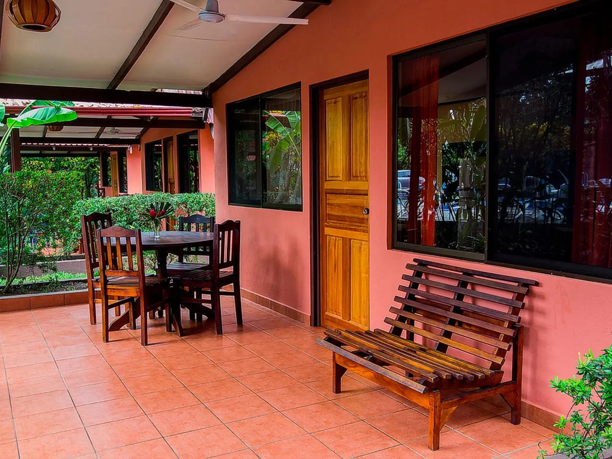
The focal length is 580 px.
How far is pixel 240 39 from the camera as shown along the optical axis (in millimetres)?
5884

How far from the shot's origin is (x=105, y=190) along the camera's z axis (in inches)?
736

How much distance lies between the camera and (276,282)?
6.18m

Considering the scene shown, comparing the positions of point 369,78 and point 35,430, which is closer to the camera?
point 35,430

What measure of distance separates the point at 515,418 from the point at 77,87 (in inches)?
230

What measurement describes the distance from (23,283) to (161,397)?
4.00 m

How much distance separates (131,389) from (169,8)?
10.4ft

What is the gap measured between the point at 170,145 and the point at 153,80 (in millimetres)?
5443

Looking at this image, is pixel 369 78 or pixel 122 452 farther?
pixel 369 78

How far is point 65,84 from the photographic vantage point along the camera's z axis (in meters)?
6.75

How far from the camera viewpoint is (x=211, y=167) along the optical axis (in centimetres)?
1014

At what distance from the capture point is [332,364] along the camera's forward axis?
3.99m

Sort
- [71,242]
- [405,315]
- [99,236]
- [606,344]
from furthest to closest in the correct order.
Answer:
[71,242], [99,236], [405,315], [606,344]

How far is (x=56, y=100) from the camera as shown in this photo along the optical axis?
6.49m

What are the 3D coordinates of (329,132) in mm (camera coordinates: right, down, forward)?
(217, -891, 5282)

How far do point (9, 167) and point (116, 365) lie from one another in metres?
7.58

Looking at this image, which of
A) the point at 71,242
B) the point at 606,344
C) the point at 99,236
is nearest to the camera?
the point at 606,344

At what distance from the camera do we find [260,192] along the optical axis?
6453 millimetres

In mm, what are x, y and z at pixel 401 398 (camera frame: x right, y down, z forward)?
(620, 1094, 3738)

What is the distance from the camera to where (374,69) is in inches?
176

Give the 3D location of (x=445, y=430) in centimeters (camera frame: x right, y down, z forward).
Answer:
(79, 113, 325)

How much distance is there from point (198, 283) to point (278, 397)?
1757 mm
